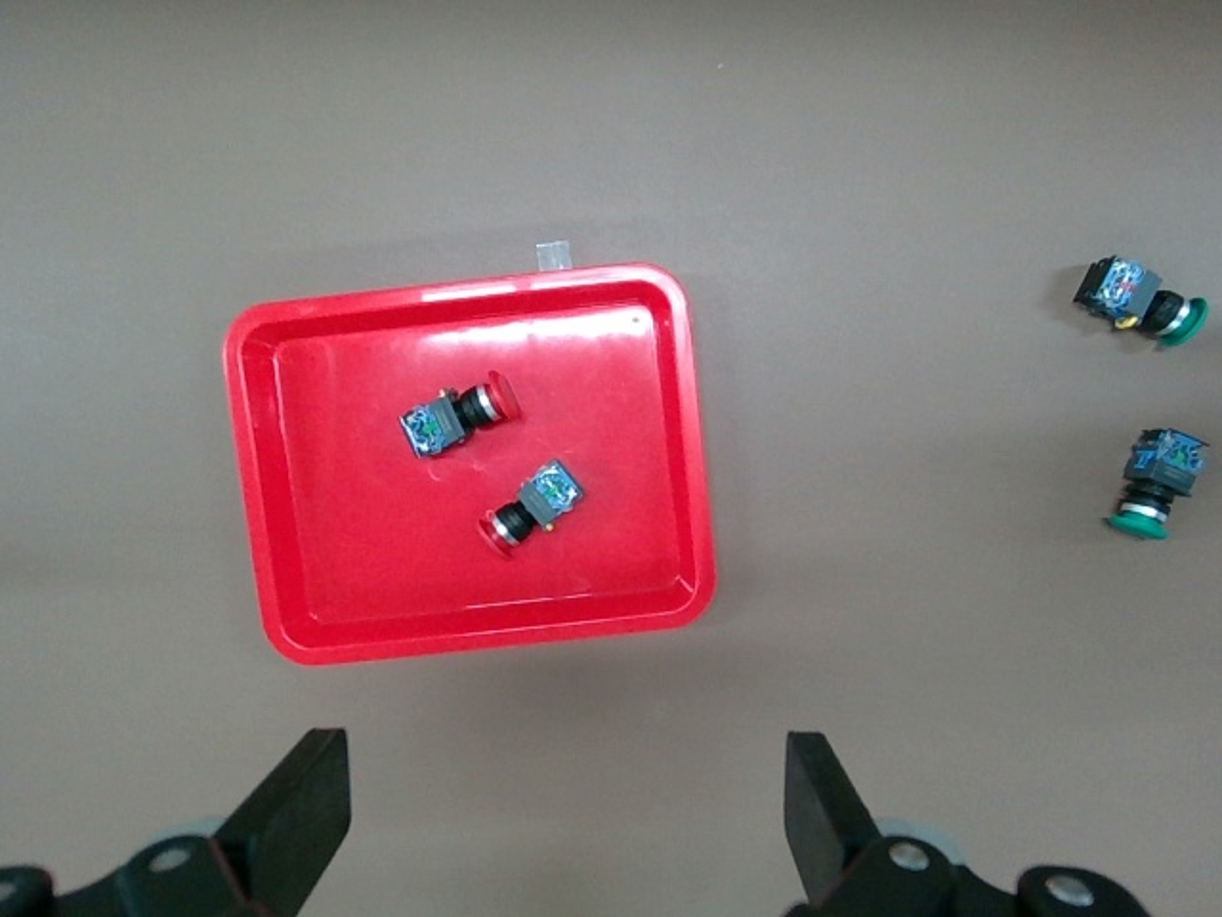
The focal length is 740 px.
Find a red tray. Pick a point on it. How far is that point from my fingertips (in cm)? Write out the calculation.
Where the fingertips would meet: at (570, 746), depth: about 16.4 cm
Red tray: at (375, 568), depth: about 56.5 cm
Forward = object depth - fingertip depth = 56.5 - 16.4 = 40.1 cm
Right of the fingertips: about -17.4 cm
Down from the fingertips: about 1.5 cm
Total distance = sqrt(forward^2 + right^2 + down^2) = sqrt(40.1^2 + (-17.4)^2 + 1.5^2) = 43.7 cm
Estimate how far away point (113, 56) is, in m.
0.533
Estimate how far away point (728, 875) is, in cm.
58.7
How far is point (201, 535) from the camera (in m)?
0.563
